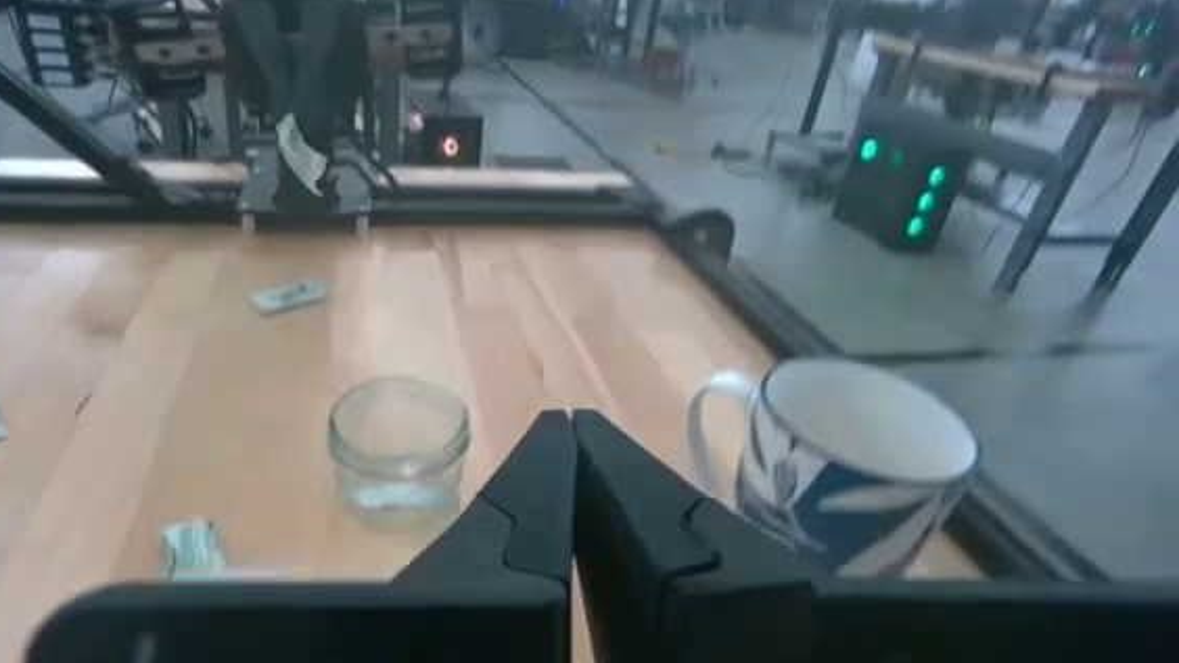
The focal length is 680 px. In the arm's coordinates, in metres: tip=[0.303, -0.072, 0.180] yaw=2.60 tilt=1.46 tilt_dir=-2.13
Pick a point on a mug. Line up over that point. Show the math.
Mug: at (833, 413)
Going straight down, the gripper lands: below the image
Offset right in the image ≈ 0.143 m
Offset up in the image ≈ 0.168 m
Image right, in the arm's axes = (cos(yaw), sin(yaw)) = (cos(2.60), sin(2.60)) = (-0.857, 0.516)
Image up, in the arm's axes = (-sin(yaw), cos(yaw)) = (-0.516, -0.857)
Move = offset right * image right + offset up * image up = 0.143 * (-0.857, 0.516) + 0.168 * (-0.516, -0.857) = (-0.209, -0.070) m
New position = tip + move = (0.303, -0.072) + (-0.209, -0.070) = (0.094, -0.142) m
Length of the move = sqrt((-0.209)^2 + (-0.070)^2) = 0.220 m
Lined up before the move (within 0.02 m)? 0.220 >= 0.02, so no
